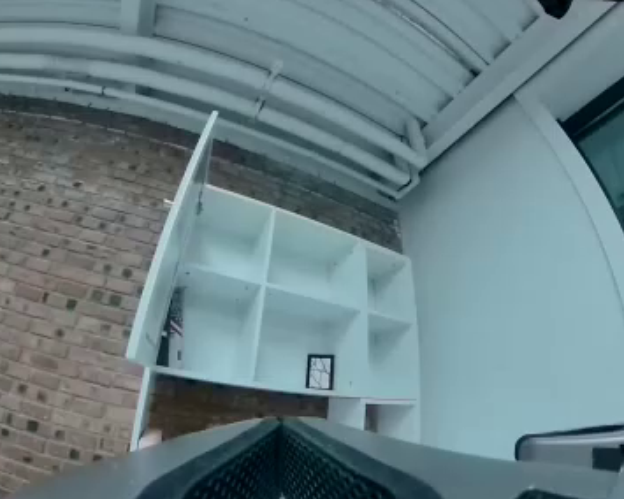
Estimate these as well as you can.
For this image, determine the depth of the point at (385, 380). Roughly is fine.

From where the picture was taken, the point at (385, 380) is about 42 inches away.

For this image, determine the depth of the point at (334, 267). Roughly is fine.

From where the picture was taken, the point at (334, 267) is about 50 inches away.

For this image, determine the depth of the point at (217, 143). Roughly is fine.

From where the picture was taken, the point at (217, 143) is about 57 inches away.

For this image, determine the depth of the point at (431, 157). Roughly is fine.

From where the picture was taken, the point at (431, 157) is about 67 inches away.

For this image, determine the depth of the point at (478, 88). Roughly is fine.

From where the picture was taken, the point at (478, 88) is about 56 inches away.

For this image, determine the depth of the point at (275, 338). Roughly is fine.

From where the picture was taken, the point at (275, 338) is about 39 inches away.

